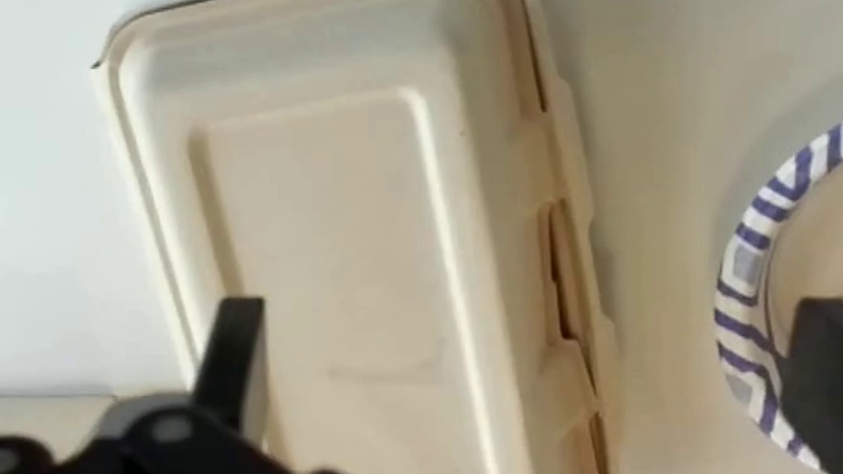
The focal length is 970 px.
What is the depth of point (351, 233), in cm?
31.8
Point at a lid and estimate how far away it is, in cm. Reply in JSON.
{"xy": [354, 166], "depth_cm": 31.0}
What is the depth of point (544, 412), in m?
0.339
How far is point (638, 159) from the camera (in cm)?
36.5
